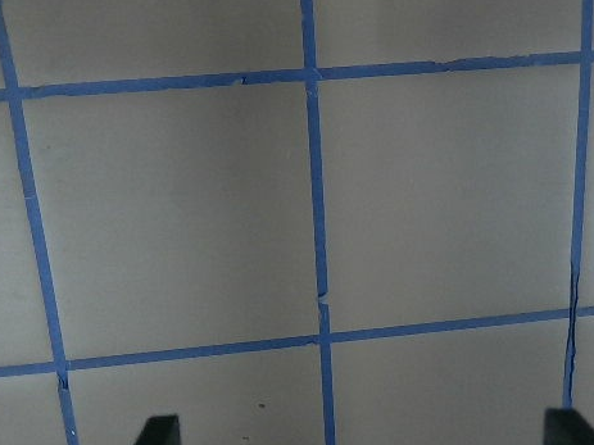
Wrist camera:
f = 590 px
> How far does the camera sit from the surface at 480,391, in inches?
~23.0 inches
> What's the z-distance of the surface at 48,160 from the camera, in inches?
~19.5 inches
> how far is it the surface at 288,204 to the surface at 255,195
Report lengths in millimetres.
~29 millimetres
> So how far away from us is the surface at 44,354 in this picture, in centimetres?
~54.1 centimetres
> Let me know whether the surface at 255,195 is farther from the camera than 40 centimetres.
yes
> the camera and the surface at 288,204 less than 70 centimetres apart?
yes
